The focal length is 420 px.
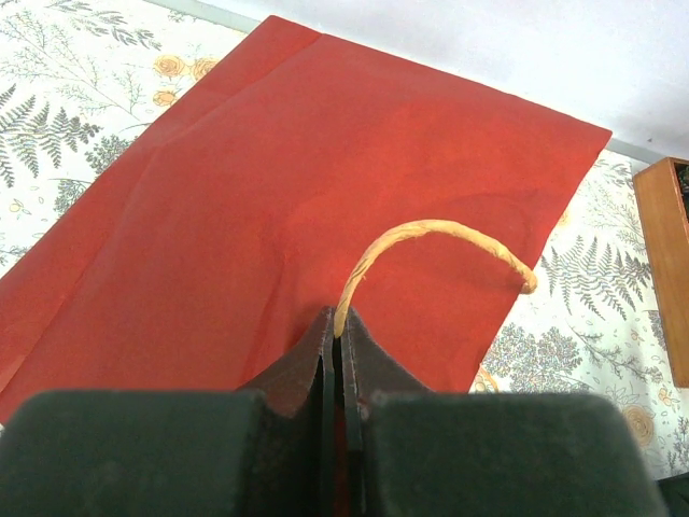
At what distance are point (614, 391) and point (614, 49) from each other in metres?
0.36

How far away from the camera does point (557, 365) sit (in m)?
0.42

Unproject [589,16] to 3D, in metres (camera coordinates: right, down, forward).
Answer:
(0.241, -0.247, 0.411)

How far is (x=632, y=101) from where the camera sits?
50.2cm

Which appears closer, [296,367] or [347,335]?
[296,367]

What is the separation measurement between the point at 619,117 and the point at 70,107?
62.2 centimetres

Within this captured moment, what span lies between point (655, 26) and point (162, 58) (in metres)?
0.49

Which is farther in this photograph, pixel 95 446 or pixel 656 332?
pixel 656 332

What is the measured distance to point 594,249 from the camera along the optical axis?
477 millimetres

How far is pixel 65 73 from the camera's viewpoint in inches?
15.09

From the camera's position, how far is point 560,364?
41.9 cm

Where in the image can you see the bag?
(215, 215)

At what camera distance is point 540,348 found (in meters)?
0.42

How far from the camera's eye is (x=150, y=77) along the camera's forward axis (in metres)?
0.40

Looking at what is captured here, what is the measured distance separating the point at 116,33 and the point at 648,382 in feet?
2.14

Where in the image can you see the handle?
[430, 227]

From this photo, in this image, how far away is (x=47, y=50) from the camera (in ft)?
1.27

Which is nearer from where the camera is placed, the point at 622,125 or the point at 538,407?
the point at 538,407

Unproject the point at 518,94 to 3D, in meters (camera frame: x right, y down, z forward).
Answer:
(0.214, -0.213, 0.518)
